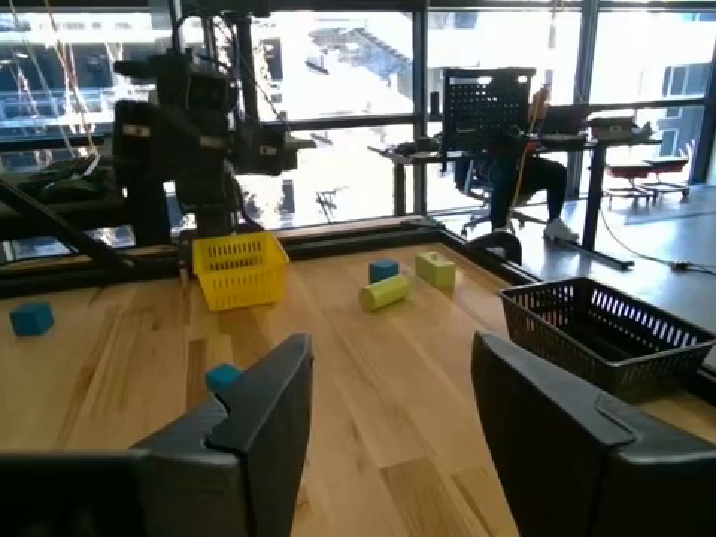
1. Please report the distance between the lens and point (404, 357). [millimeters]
It's about 481mm away.
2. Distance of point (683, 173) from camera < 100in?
No
